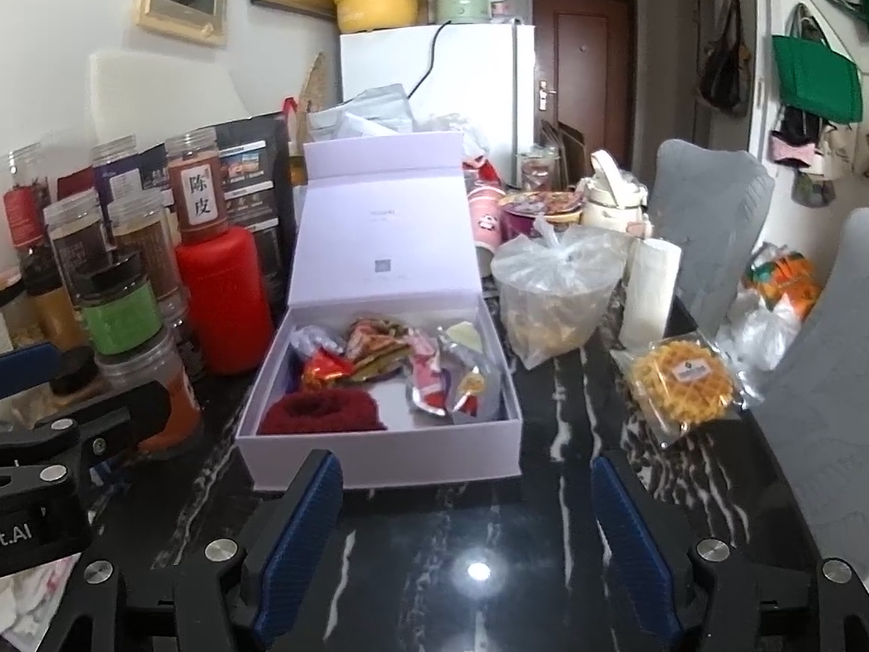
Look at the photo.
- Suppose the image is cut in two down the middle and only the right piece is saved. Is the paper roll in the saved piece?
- yes
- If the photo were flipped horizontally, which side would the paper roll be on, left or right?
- left
